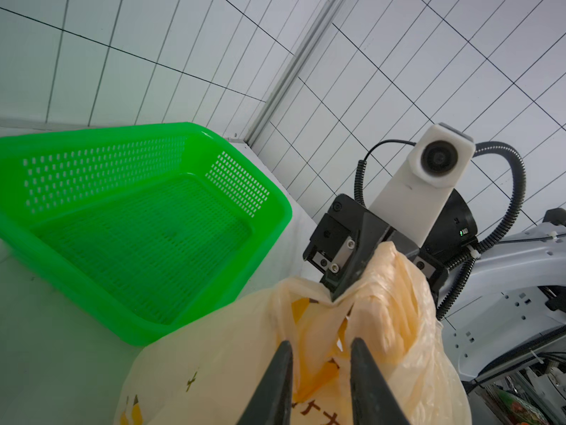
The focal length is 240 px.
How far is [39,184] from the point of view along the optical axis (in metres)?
0.30

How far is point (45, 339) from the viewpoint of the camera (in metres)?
0.26

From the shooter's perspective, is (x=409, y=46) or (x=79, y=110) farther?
(x=409, y=46)

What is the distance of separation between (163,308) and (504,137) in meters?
0.79

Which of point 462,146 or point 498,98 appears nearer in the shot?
point 462,146

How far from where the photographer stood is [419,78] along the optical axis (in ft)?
1.97

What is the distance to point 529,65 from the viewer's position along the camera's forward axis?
485mm

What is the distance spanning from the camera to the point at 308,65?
0.74 m

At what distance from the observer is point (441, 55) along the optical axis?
0.57 metres

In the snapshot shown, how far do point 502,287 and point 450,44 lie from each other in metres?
0.59

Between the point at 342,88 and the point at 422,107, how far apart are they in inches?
9.28

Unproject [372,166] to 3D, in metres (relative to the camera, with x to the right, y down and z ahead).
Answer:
(0.276, -0.132, 0.700)

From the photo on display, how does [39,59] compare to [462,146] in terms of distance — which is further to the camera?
[39,59]

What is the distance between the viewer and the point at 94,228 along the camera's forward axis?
1.153 feet

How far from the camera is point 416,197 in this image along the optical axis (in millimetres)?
165

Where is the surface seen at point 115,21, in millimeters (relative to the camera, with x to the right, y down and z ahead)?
(-253, -275, 404)

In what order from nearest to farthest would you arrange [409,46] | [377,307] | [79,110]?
1. [377,307]
2. [79,110]
3. [409,46]

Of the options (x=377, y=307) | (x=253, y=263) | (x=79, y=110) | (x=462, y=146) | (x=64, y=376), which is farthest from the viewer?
(x=79, y=110)

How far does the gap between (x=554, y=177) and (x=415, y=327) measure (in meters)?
0.72

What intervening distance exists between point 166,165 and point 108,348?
0.951 ft

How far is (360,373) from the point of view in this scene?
69mm

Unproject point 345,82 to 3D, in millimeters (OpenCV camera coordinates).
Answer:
(191, -363, 694)

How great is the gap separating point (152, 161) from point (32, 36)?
190mm
